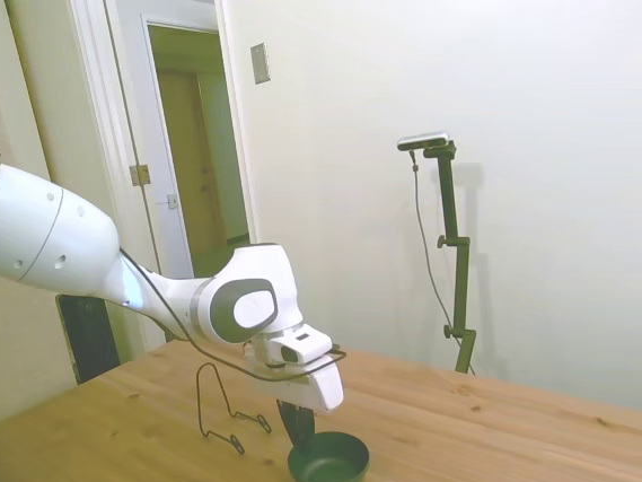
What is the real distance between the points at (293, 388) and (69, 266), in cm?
37.4
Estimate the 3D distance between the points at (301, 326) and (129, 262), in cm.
26.6
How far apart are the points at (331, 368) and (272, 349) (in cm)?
8.9
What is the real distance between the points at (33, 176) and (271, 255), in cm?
31.7
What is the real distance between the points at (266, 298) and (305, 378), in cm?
13.8
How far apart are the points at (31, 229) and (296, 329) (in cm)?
37.8
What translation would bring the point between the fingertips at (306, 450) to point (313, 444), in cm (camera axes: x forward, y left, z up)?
-1.6, -1.0, 1.7
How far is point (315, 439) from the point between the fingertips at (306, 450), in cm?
3.0
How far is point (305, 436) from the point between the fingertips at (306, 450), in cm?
4.5
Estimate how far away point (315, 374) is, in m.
0.62
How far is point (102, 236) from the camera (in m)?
0.47
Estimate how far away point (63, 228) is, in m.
0.44
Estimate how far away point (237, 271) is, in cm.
61.9
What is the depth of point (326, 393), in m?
0.63
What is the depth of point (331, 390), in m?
0.63
